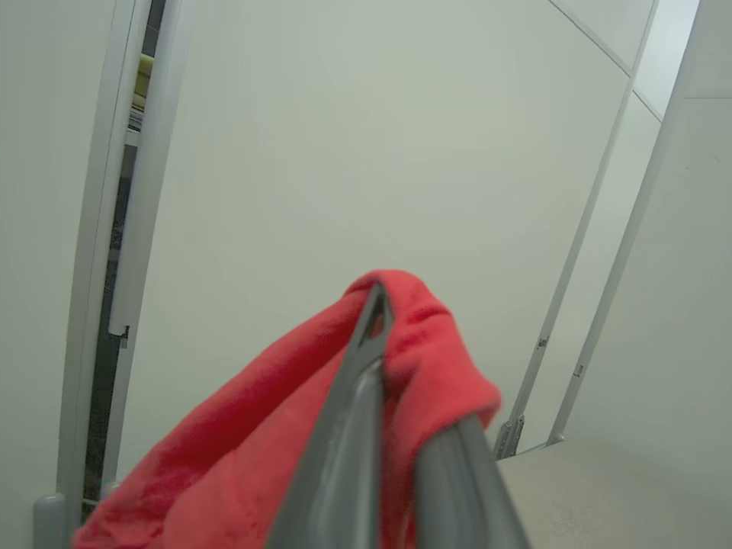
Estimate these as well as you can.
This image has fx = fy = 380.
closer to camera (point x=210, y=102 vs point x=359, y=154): point x=210, y=102
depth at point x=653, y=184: 835 mm
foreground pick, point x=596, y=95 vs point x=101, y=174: point x=101, y=174
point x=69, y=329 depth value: 472 mm
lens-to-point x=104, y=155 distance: 439 mm
